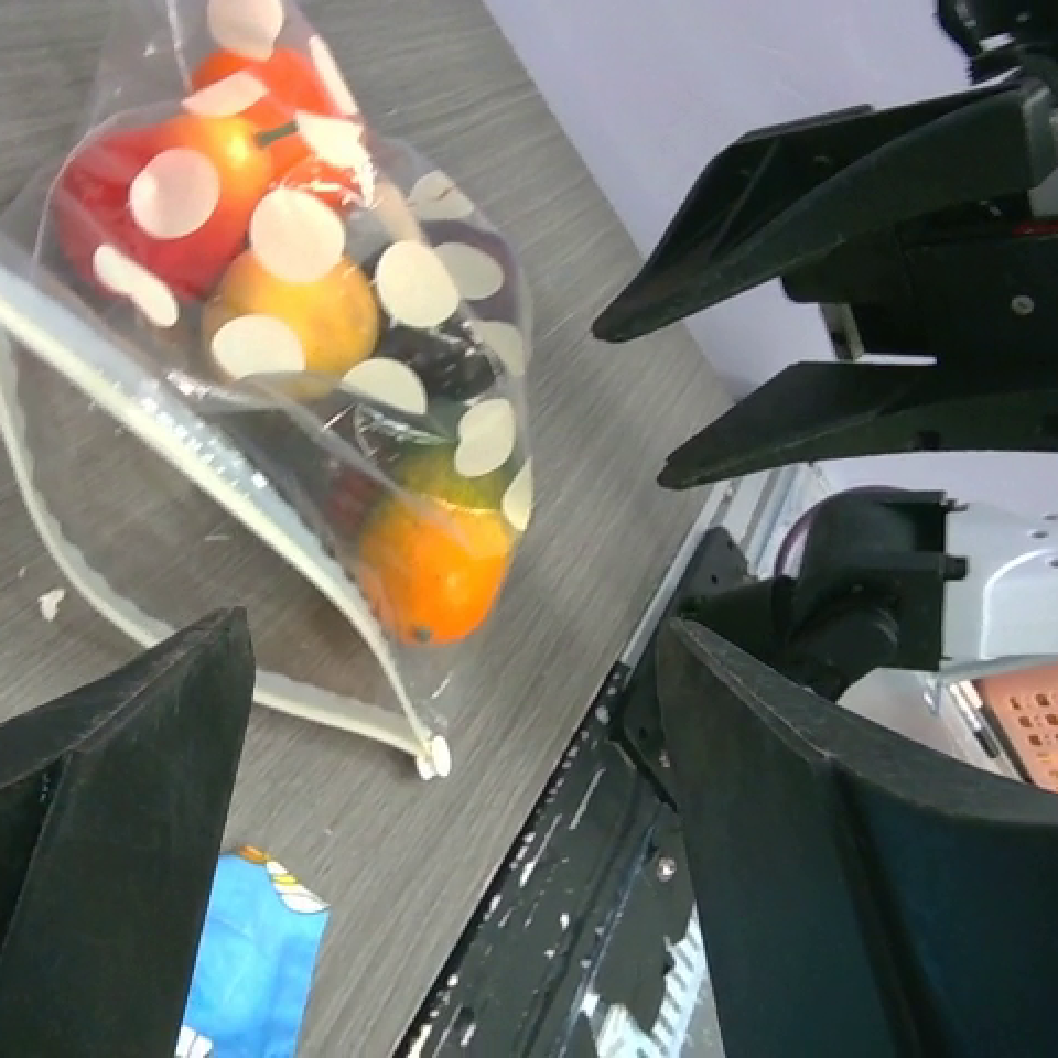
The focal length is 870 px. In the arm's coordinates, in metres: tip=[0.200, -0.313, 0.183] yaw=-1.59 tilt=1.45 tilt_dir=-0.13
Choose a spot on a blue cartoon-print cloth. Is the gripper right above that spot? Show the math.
Blue cartoon-print cloth: pixel (261, 935)
Going straight down, the gripper lands at: (85, 796)
Gap right in the image ≈ 0.062 m
Gap up in the image ≈ -0.035 m
Image right, in the arm's axes = (cos(yaw), sin(yaw)) = (cos(-1.59), sin(-1.59)) = (-0.019, -1.000)
Image up, in the arm's axes = (-sin(yaw), cos(yaw)) = (1.000, -0.019)
Move = gap right × image right + gap up × image up = 0.062 × (-0.019, -1.000) + (-0.035) × (1.000, -0.019) = (-0.036, -0.061) m
New position = tip + move = (0.200, -0.313) + (-0.036, -0.061) = (0.164, -0.374) m
Distance to move = √((-0.036)² + (-0.061)²) = 0.071 m
Lined up (within 0.02 m)? 0.071 ≥ 0.02, so no
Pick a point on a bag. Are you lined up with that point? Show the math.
Bag: pixel (247, 320)
Going straight down, the gripper lands at: (85, 796)
Gap right in the image ≈ -0.007 m, after correcting for the viewing angle (in raw pixels, the point is right of the landing spot)
Gap up in the image ≈ 0.135 m
Image right, in the arm's axes = (cos(yaw), sin(yaw)) = (cos(-1.59), sin(-1.59)) = (-0.019, -1.000)
Image up, in the arm's axes = (-sin(yaw), cos(yaw)) = (1.000, -0.019)
Move = gap right × image right + gap up × image up = -0.007 × (-0.019, -1.000) + 0.135 × (1.000, -0.019) = (0.135, 0.004) m
New position = tip + move = (0.200, -0.313) + (0.135, 0.004) = (0.335, -0.309) m
Distance to move = √(0.135² + 0.004²) = 0.135 m
Lined up (within 0.02 m)? 0.135 ≥ 0.02, so no
